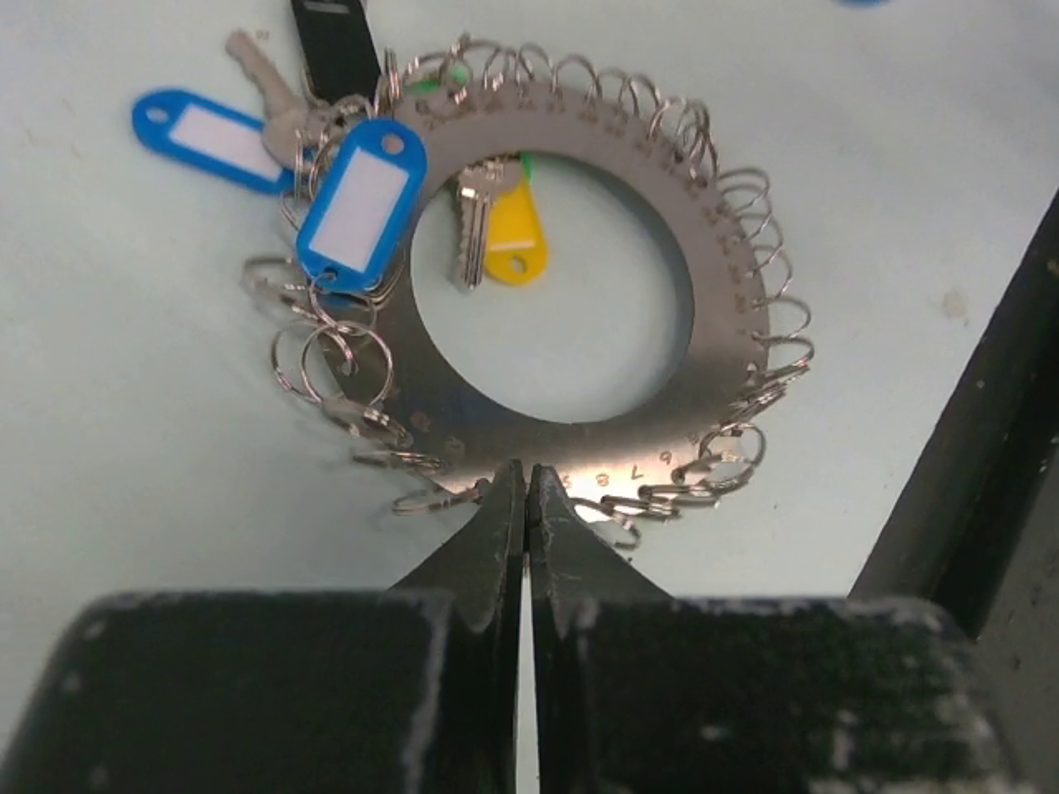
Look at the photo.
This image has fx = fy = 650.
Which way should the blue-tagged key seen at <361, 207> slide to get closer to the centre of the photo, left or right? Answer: right
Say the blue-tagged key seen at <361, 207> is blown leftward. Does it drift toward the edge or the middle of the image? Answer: the edge
